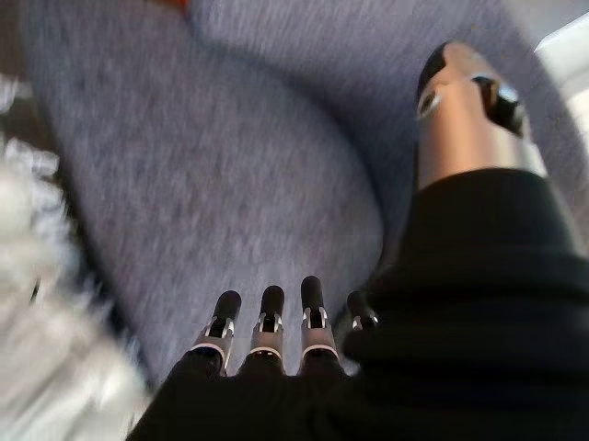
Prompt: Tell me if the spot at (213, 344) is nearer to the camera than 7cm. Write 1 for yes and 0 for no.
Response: 0

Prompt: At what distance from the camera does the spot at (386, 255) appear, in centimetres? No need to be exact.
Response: 59cm, roughly.

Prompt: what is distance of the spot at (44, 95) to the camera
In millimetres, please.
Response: The spot at (44, 95) sits about 283mm away.

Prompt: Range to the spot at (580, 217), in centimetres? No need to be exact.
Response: Estimated at 46cm.

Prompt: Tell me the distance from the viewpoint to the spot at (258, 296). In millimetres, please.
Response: Roughly 343mm.

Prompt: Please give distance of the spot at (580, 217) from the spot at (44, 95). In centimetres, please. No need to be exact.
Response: Approximately 75cm.

